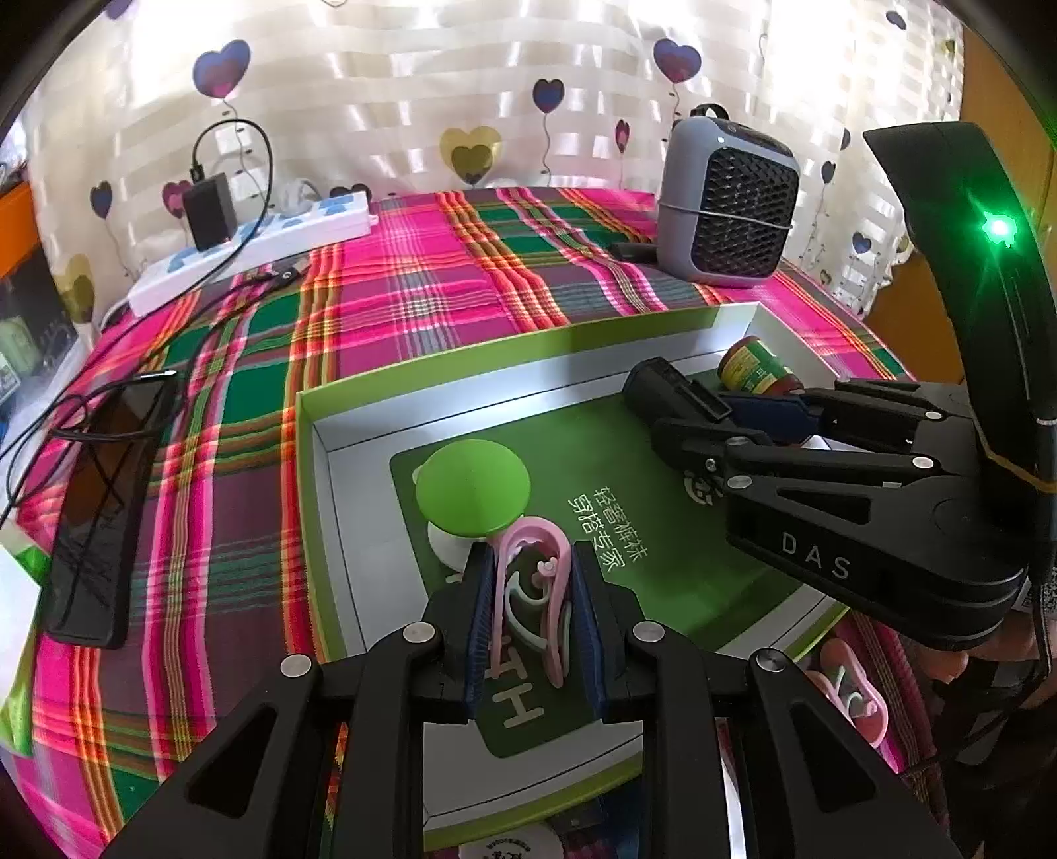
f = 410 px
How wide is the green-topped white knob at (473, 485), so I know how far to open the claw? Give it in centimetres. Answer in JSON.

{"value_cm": 3.3}

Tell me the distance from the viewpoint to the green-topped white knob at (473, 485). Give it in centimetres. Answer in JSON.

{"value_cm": 11.5}

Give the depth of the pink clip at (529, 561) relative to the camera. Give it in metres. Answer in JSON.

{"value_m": 0.118}

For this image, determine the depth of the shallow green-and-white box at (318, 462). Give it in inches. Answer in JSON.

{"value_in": 5.3}

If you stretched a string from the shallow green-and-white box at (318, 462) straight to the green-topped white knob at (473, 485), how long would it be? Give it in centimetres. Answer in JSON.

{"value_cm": 6.3}

